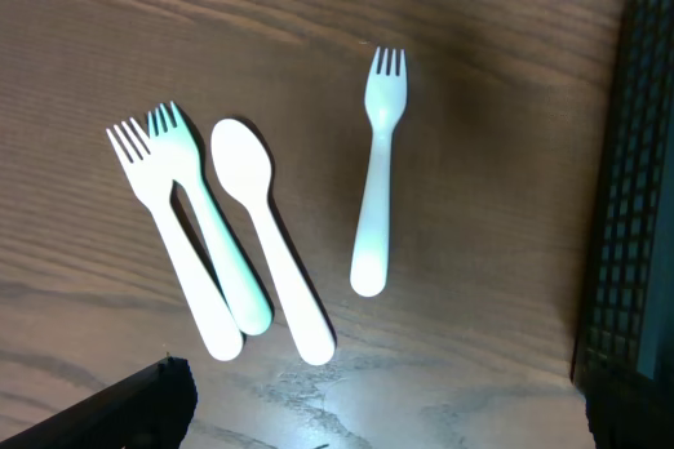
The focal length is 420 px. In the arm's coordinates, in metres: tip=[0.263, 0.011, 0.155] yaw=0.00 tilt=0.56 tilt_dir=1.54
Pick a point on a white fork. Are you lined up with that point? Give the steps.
White fork: at (386, 89)
Spot straight below the gripper: (375, 314)
Gap right in the image ~ 0.006 m
Gap up in the image ~ 0.141 m
Image right, in the arm's axes = (cos(yaw), sin(yaw)) = (cos(0.00), sin(0.00)) = (1.000, 0.000)
Image up, in the arm's axes = (-sin(yaw), cos(yaw)) = (0.000, 1.000)
Move = gap right * image right + gap up * image up = 0.006 * (1.000, 0.000) + 0.141 * (0.000, 1.000) = (0.006, 0.141) m
New position = tip + move = (0.263, 0.011) + (0.006, 0.141) = (0.269, 0.152) m
Length of the move = sqrt(0.006**2 + 0.141**2) = 0.141 m
Lined up (within 0.02 m)? 0.141 >= 0.02, so no
